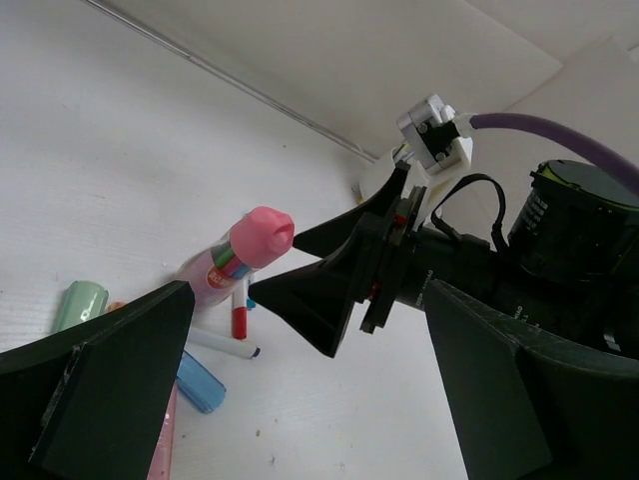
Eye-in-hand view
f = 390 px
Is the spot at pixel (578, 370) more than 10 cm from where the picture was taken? nope
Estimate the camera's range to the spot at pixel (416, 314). 66.4 cm.
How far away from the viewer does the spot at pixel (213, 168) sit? It's roughly 46.8 cm from the lens.
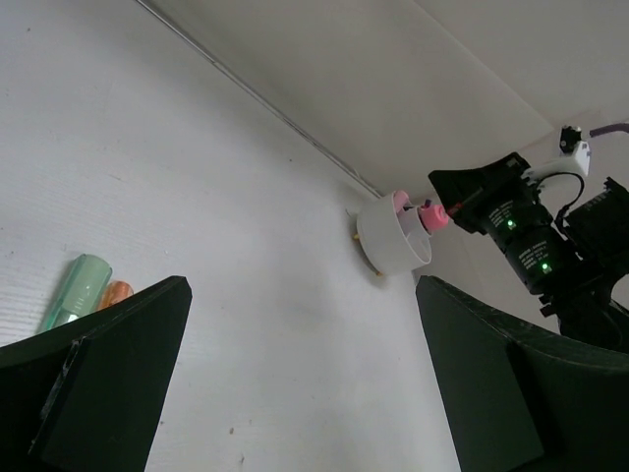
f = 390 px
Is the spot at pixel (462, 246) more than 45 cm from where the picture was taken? yep
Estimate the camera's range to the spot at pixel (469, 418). 10.2 cm.
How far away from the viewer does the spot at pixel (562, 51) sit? It's roughly 66.0 cm from the lens.
